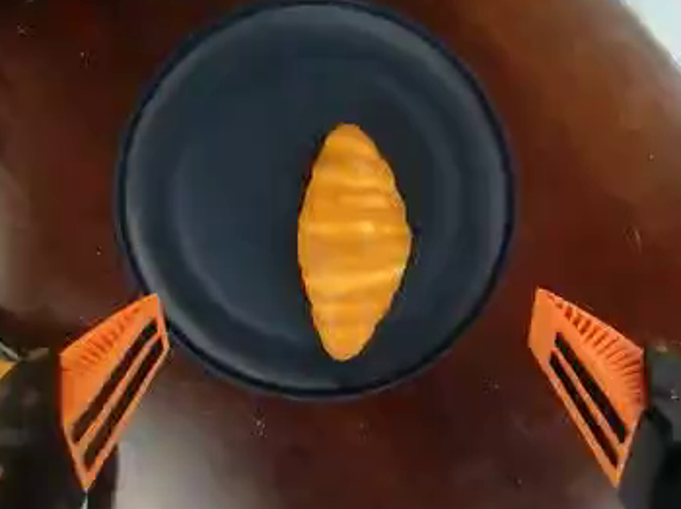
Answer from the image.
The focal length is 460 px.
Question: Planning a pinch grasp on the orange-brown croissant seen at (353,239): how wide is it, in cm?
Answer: 6.9

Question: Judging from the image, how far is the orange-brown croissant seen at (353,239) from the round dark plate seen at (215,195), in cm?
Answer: 10.8

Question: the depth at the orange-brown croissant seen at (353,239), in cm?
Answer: 26.6

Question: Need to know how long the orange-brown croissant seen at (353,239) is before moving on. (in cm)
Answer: 14.2

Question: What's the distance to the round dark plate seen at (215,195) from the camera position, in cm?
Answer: 31.4

